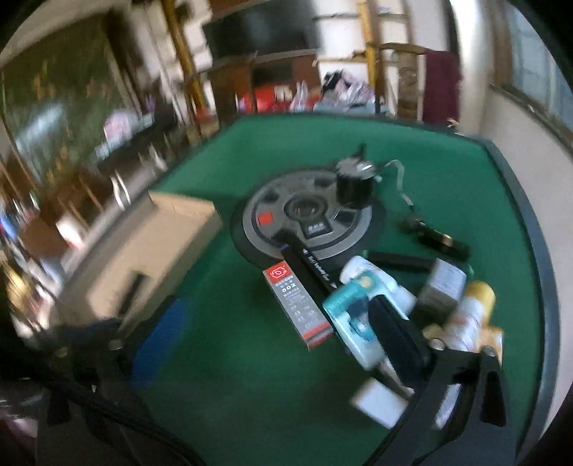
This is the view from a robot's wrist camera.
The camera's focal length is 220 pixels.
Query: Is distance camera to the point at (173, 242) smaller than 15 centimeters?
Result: No
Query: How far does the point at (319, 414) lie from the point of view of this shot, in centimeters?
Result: 14.2 centimeters
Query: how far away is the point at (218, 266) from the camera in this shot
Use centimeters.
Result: 27.8 centimeters
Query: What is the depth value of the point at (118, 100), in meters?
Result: 2.004 meters
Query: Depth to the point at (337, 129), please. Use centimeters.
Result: 48.1 centimeters
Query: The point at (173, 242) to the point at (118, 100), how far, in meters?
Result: 3.183 meters
